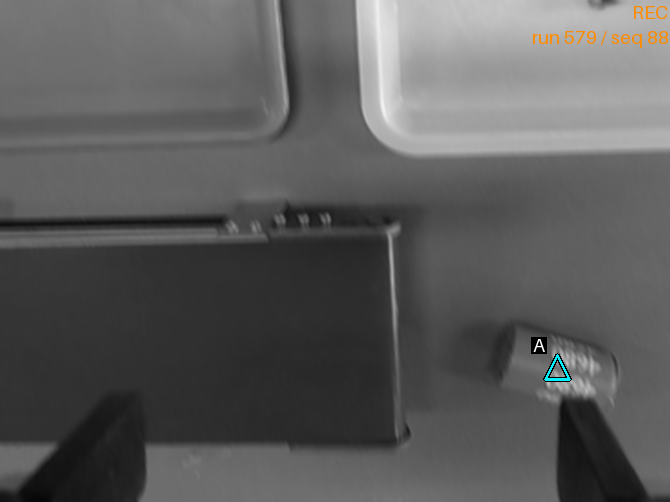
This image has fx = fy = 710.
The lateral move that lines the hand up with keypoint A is 12 centimeters right.
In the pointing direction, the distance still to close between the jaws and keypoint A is 31 centimeters.
